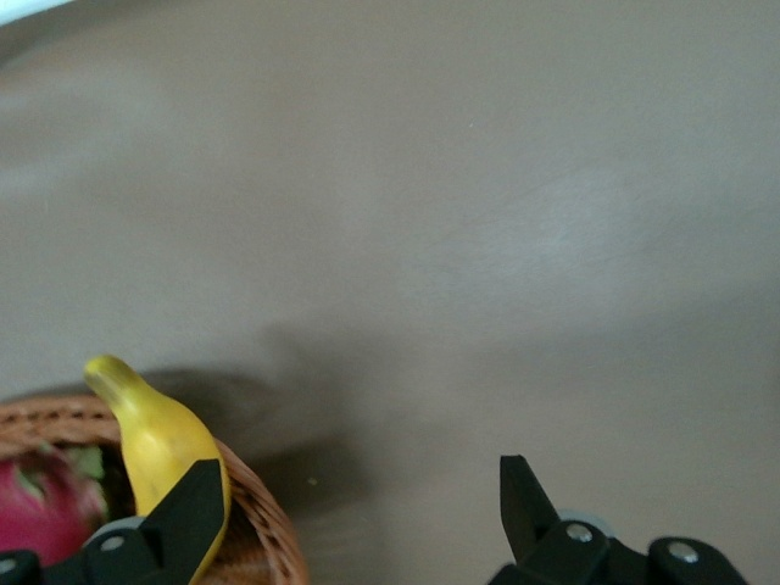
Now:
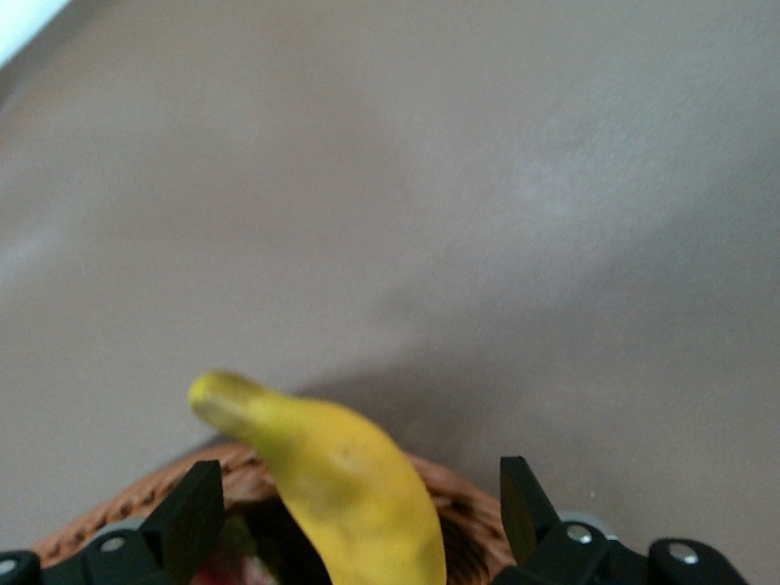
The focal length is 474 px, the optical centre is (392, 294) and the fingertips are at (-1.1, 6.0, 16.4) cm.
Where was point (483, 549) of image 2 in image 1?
[255, 530]
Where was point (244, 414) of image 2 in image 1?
[117, 393]
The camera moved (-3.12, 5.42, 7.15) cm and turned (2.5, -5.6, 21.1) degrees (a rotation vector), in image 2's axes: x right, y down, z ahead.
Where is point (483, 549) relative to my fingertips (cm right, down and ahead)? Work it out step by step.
Match in image 1: (255, 530)
Lens distortion: small
With the camera's turn undone = (255, 530) rotated by (-2.5, 5.6, -21.1) degrees = (398, 578)
Disparity in x = 398 - 483 = -85 px
Pixels from centre = 398 - 392 = 6 px
Depth = (focal length * move right - pixels from centre * move ahead) / disparity = (474 * (-3.12) - 6 * 7.15) / (-85) = (-1478.88 - 42.9) / (-85) = -1521.78 / (-85) = 17.9 cm
Right of the camera = (x - centre x) * depth / focal length = (483 - 392) * 17.9 / 474 = 3.4 cm
Down from the camera = (y - centre y) * depth / focal length = (549 - 294) * 17.9 / 474 = 9.6 cm
From the fingertips = (right, down, depth) - fingertips = (3.4, 9.6, 17.9) - (-1.1, 6.0, 16.4) = (4.5, 3.6, 1.5) cm
If I closed now, would that point be between the fingertips? no
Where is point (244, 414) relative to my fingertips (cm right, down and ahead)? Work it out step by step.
Match in image 1: (117, 393)
Lens distortion: small
With the camera's turn undone = (117, 393) rotated by (-2.5, 5.6, -21.1) degrees = (226, 491)
Disparity in y = 491 - 414 = 77 px
Pixels from centre = 491 - 294 = 197 px
Depth = (focal length * move down - pixels from centre * move ahead) / disparity = (474 * 5.42 - 197 * 7.15) / 77 = (2569.08 - 1408.55) / 77 = 1160.53 / 77 = 15.1 cm
Right of the camera = (x - centre x) * depth / focal length = (244 - 392) * 15.1 / 474 = -4.7 cm
Down from the camera = (y - centre y) * depth / focal length = (414 - 294) * 15.1 / 474 = 3.8 cm
From the fingertips = (right, down, depth) - fingertips = (-4.7, 3.8, 15.1) - (-1.1, 6.0, 16.4) = (-3.6, -2.2, -1.3) cm
If I closed now, would that point be between the fingertips? no
